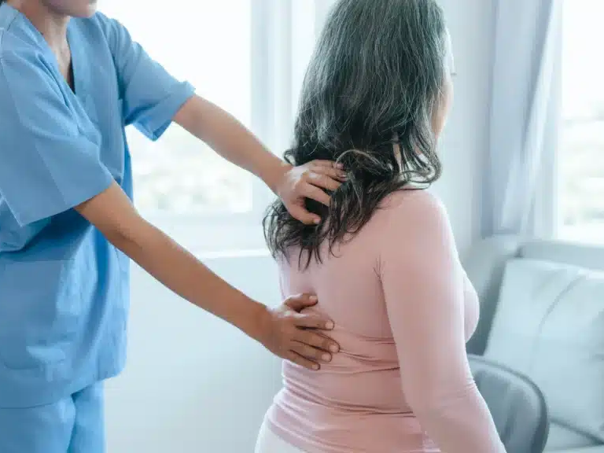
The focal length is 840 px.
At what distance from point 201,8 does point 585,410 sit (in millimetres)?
1675

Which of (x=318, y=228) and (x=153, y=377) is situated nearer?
(x=318, y=228)

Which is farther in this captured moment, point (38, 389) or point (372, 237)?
point (38, 389)

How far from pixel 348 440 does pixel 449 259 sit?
0.89 ft

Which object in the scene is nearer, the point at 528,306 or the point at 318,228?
the point at 318,228

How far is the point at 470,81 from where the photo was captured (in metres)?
2.83

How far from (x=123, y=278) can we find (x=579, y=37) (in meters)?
1.82

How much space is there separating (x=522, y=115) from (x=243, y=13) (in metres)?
0.96

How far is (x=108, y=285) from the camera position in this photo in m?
1.41

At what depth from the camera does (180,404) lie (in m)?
2.44

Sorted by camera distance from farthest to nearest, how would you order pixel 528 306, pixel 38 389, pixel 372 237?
pixel 528 306 → pixel 38 389 → pixel 372 237

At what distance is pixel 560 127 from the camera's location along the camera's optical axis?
2.68 metres

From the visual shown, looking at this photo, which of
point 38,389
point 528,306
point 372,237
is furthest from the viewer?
point 528,306

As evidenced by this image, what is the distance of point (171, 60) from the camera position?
2.68m

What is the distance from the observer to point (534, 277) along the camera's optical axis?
8.01 ft

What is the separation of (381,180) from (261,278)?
145cm

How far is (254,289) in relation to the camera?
2.51 metres

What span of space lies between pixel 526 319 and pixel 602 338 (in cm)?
27

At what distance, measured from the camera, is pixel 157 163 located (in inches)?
105

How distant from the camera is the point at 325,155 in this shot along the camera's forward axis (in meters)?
1.22

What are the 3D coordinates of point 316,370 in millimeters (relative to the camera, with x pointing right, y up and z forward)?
(20, -194, 1129)

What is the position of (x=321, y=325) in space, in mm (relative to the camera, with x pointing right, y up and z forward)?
(25, -130, 1100)

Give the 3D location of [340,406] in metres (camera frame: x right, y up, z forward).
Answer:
(0.05, -0.24, 1.11)
